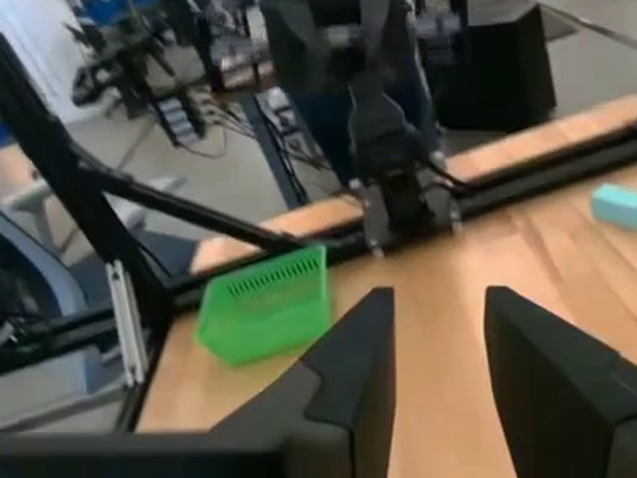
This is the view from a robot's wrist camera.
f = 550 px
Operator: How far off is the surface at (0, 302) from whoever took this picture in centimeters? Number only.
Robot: 81.2
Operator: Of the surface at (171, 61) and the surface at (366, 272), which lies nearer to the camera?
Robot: surface at (366, 272)
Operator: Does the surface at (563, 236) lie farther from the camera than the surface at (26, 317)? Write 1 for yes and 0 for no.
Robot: 0
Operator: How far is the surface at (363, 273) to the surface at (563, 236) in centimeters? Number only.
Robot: 24.5
